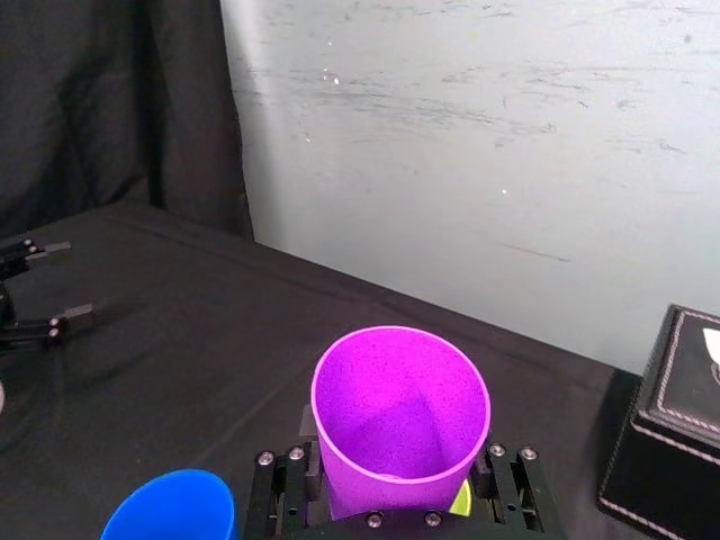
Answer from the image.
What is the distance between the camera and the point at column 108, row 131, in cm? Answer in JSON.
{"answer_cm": 73.4}
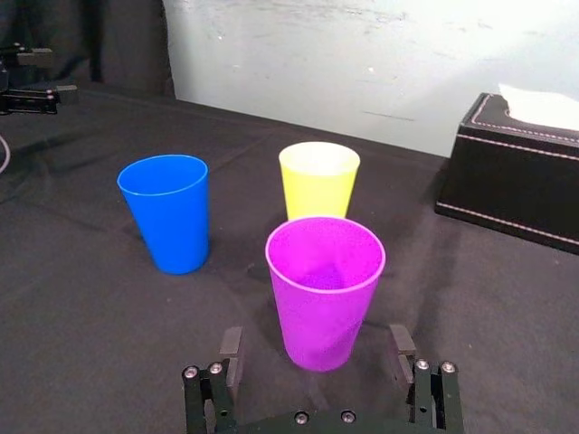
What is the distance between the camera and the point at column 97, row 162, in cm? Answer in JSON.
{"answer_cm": 45.8}
